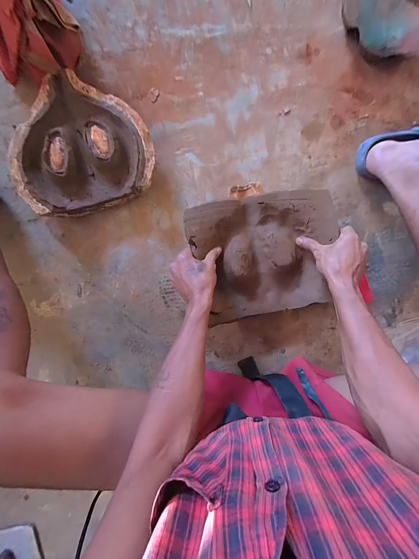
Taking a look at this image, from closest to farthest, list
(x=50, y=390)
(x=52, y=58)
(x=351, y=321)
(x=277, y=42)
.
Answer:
(x=50, y=390)
(x=351, y=321)
(x=52, y=58)
(x=277, y=42)

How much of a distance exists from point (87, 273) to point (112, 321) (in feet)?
0.400

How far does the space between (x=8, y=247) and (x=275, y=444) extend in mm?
608

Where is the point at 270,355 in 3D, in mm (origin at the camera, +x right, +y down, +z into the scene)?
(146, 181, 571)

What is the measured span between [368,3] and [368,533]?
29.01 inches

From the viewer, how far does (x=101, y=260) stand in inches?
21.32

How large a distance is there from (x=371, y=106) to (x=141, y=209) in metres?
0.554

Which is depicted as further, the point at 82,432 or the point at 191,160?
the point at 191,160

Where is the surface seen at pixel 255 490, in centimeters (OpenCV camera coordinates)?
(3.8, 17.7, 20.0)

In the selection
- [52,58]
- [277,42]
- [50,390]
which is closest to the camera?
[50,390]

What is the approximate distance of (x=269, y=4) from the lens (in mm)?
497

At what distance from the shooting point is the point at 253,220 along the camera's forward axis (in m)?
0.509

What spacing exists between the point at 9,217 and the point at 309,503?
67.4 centimetres

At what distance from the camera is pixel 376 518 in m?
0.182

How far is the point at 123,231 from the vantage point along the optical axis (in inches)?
21.29

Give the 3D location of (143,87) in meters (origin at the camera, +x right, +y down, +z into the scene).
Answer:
(-0.142, -0.414, 0.518)

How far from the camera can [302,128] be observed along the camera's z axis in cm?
52.9

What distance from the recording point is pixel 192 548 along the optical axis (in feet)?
0.579

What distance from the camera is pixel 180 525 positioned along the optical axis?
0.189m

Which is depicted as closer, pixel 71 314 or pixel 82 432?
pixel 82 432

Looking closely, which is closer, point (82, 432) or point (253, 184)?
point (82, 432)

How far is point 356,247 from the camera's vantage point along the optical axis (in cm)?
42.1

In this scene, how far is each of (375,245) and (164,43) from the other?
0.638m
